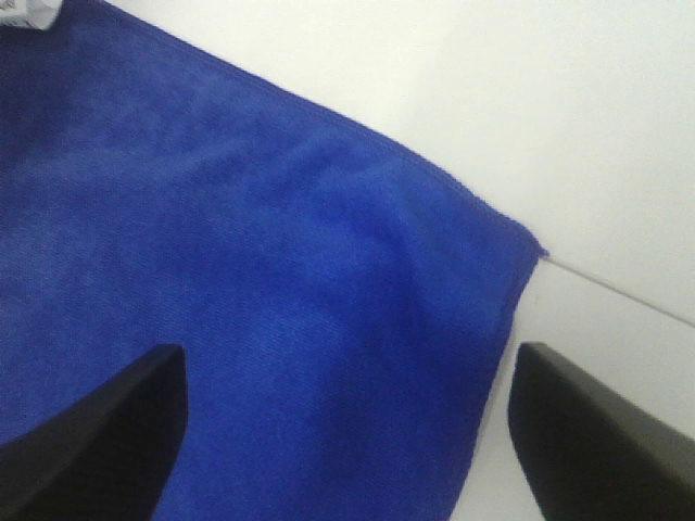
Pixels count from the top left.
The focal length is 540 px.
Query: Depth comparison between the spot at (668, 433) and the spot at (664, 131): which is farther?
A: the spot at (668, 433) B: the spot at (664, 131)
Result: B: the spot at (664, 131)
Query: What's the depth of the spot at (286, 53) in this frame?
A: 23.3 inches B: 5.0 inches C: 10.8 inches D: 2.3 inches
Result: C: 10.8 inches
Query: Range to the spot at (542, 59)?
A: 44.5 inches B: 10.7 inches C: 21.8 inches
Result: B: 10.7 inches
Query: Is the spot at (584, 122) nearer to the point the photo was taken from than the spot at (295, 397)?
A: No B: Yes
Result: A: No
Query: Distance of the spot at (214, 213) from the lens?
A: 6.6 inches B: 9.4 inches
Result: B: 9.4 inches
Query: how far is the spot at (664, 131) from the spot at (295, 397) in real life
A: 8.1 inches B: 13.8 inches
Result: A: 8.1 inches
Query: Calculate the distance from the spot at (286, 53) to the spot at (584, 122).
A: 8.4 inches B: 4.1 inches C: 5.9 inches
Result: C: 5.9 inches
